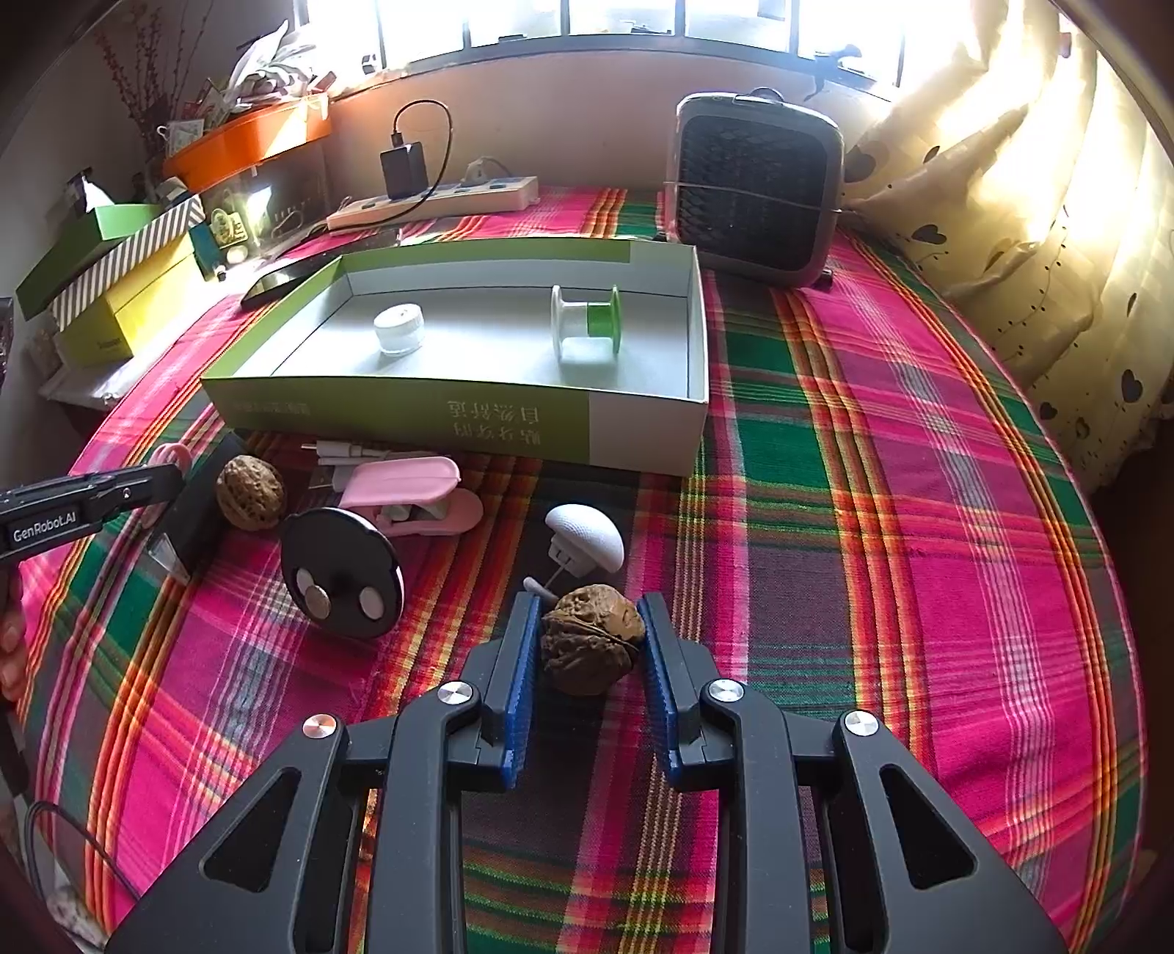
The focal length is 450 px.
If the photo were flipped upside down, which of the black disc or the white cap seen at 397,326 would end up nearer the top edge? The black disc
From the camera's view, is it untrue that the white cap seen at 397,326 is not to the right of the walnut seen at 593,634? No
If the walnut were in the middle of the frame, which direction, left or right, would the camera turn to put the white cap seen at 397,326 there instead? Left
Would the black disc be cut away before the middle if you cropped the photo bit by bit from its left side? Yes
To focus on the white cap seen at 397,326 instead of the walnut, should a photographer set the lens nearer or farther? Farther
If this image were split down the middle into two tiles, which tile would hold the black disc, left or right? Left
